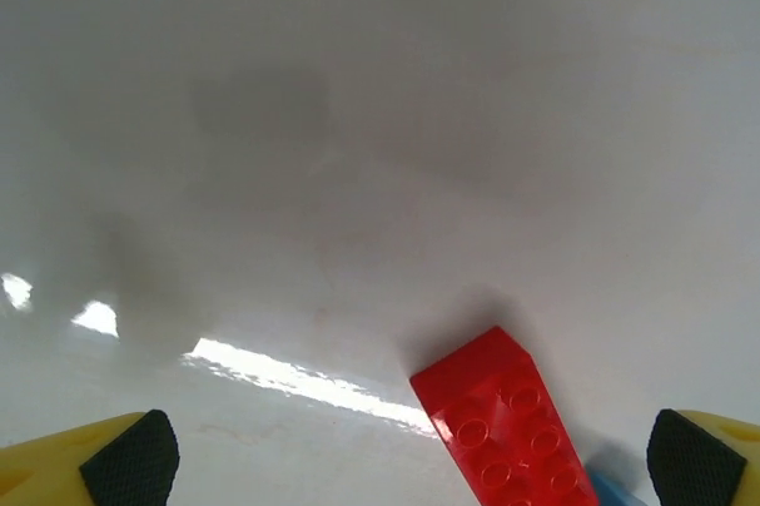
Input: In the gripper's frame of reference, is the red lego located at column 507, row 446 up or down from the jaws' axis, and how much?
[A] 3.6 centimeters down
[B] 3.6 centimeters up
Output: A
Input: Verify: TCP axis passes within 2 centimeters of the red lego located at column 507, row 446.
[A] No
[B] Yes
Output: A
